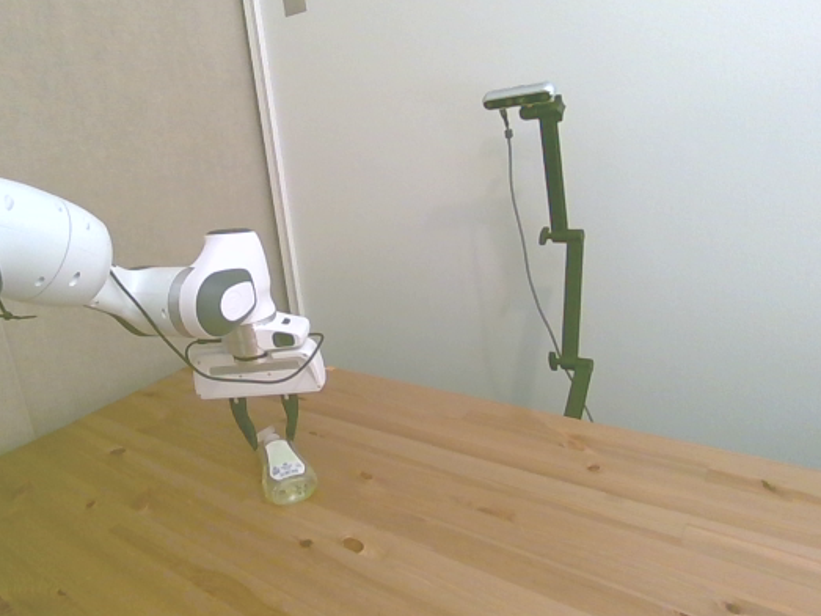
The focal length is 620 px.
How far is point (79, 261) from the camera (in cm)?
58.9
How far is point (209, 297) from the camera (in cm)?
76.9
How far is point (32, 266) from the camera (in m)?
0.553
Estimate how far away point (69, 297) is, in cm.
60.7
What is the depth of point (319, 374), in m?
0.895
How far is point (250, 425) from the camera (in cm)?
95.9
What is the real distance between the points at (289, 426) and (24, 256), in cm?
51.1
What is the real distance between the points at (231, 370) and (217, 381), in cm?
2.9
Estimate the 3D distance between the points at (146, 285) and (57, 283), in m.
0.234
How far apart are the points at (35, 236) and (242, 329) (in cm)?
36.6
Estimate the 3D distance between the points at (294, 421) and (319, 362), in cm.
10.9
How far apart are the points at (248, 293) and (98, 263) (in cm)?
24.5
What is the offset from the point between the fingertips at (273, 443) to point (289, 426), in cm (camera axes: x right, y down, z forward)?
2.6, -3.3, -2.7
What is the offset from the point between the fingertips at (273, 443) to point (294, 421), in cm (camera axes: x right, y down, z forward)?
3.3, -4.1, -3.0
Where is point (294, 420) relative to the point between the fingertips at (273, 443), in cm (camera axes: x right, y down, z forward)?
3.3, -4.4, -3.1
